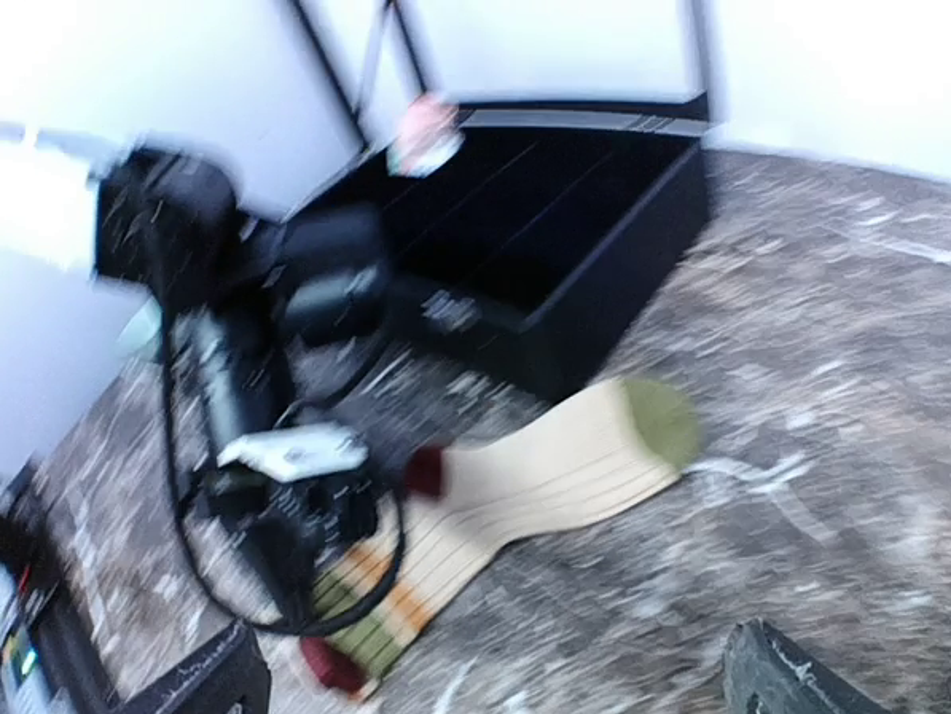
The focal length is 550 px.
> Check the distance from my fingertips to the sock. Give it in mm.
About 227mm.
